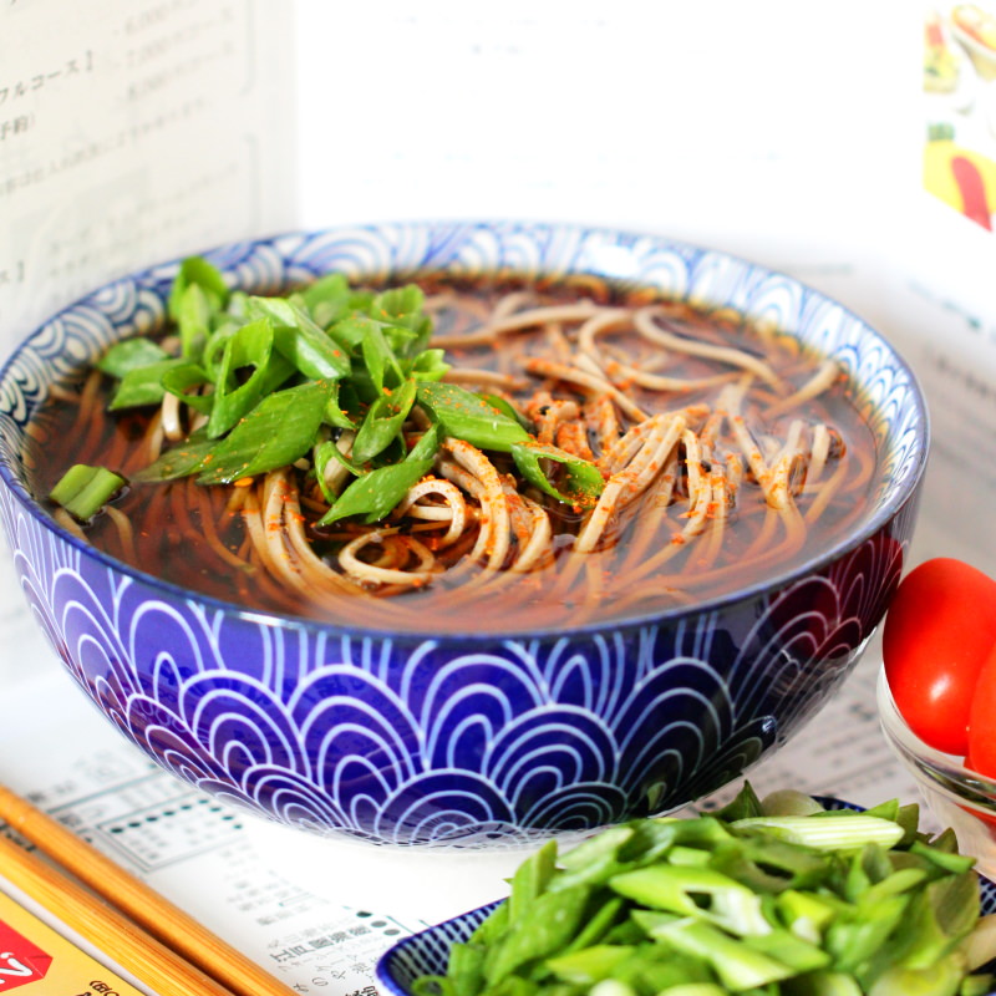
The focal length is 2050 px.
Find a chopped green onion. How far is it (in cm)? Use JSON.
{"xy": [86, 489], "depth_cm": 37.0}
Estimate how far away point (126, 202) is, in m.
0.454
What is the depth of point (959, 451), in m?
0.465
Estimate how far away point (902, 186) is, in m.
0.462
